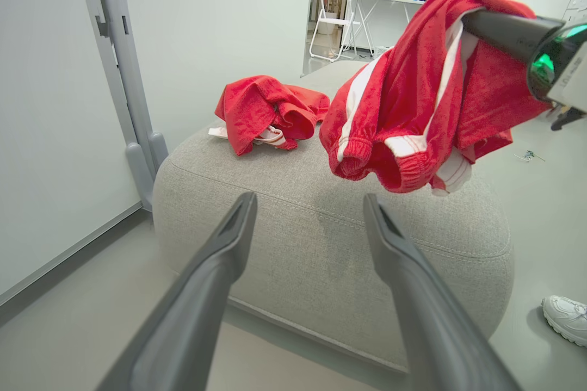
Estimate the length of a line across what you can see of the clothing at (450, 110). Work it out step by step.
Physical size ≈ 12.3 cm
Opposite edges: (393, 48), (488, 152)
Size in the image = √((488 − 393)² + (152 − 48)²) = 141 px
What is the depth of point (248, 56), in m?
0.95
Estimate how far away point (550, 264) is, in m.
0.75
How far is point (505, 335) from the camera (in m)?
0.56
